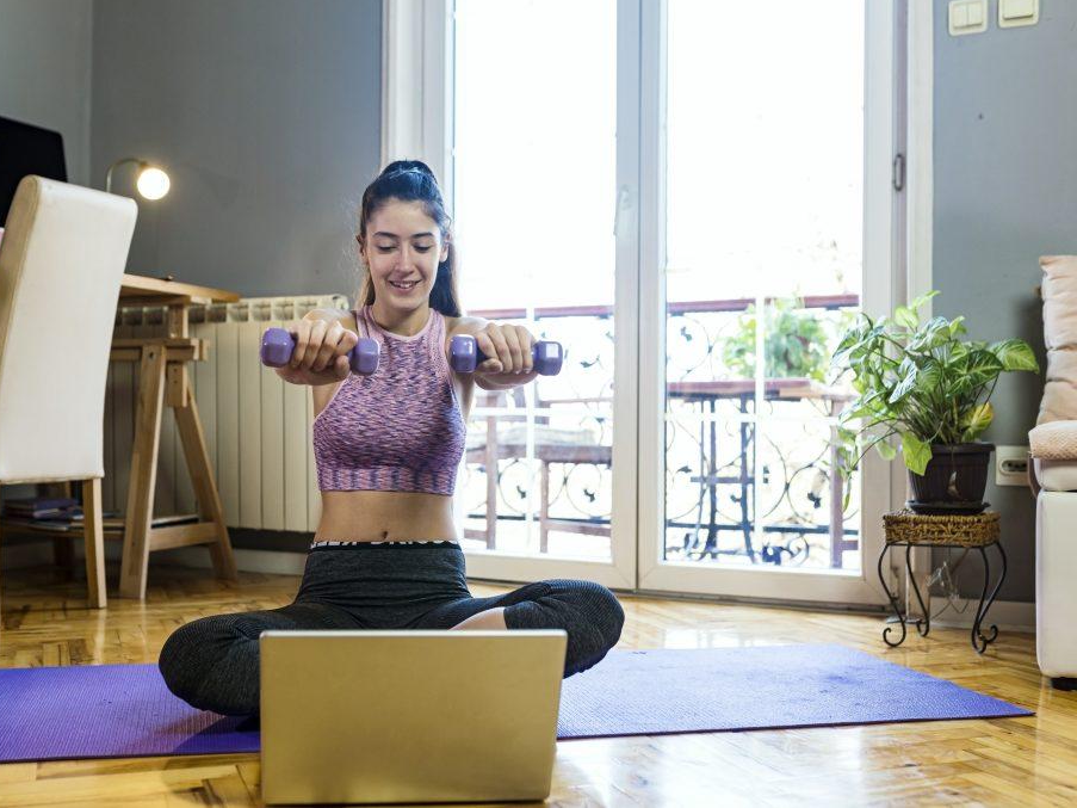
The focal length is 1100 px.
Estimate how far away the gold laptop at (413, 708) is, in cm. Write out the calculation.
Opposite edges: (260, 716), (559, 716)
Physical size ~ 31.4 cm
Apparent size = 559 - 260 = 299 px
Distance = focal length * physical size / apparent size = 1100 * 31.4 / 299 = 115.5 cm
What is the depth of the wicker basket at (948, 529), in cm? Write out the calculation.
Opposite edges: (883, 529), (1000, 529)
Physical size ~ 23.8 cm
Apparent size = 1000 - 883 = 117 px
Distance = focal length * physical size / apparent size = 1100 * 23.8 / 117 = 223.8 cm
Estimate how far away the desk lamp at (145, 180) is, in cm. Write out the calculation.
Opposite edges: (106, 171), (171, 186)
Physical size ~ 18.9 cm
Apparent size = sqrt((171 - 106)**2 + (186 - 171)**2) = 67 px
Distance = focal length * physical size / apparent size = 1100 * 18.9 / 67 = 310.3 cm
